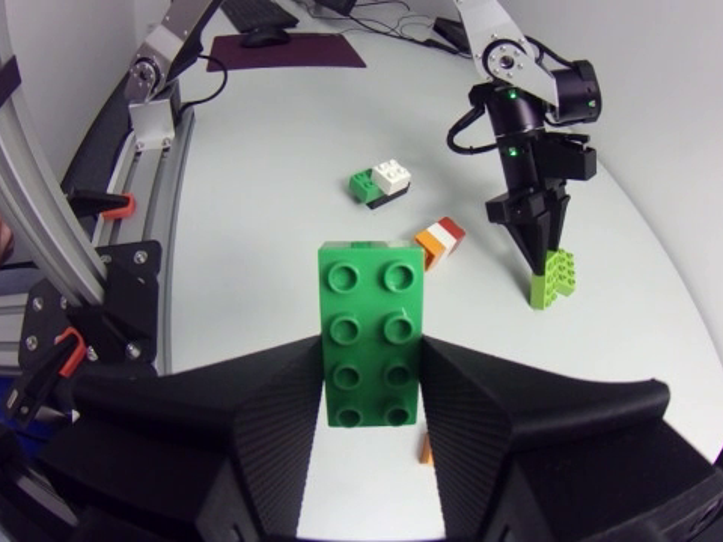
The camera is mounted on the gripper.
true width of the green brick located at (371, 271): 30 mm
